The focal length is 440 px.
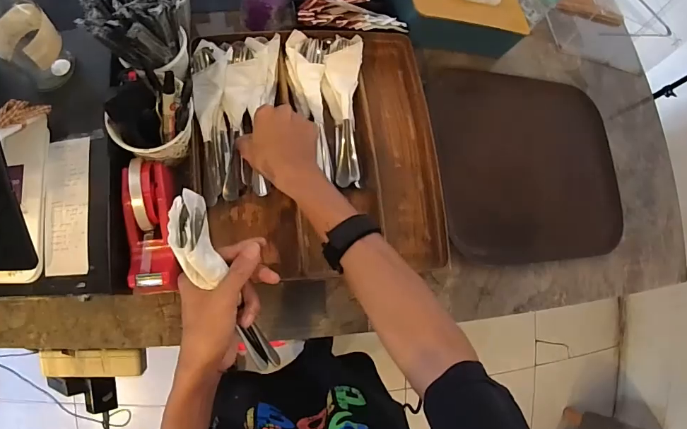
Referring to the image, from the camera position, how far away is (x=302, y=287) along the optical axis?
1.871 feet

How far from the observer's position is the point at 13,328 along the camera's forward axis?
467 millimetres

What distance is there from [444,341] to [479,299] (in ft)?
0.98

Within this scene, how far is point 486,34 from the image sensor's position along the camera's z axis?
67.6 centimetres

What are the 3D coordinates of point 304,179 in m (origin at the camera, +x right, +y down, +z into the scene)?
(-0.040, -0.036, 0.454)

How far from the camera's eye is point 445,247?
1.943ft

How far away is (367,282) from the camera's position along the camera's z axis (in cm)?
40.2

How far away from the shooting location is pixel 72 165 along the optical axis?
0.44 metres

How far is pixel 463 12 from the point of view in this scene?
0.61 metres

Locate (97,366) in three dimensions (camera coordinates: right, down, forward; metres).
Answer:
(-0.336, 0.213, 0.507)

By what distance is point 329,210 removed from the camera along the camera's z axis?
427 mm

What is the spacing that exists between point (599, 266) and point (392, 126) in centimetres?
45.7

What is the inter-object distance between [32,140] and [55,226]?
4.40 inches

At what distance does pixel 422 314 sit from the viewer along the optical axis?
364 mm

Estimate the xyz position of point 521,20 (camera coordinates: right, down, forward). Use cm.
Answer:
(31.9, -32.5, 64.0)

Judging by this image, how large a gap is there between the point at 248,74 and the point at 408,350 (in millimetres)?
405
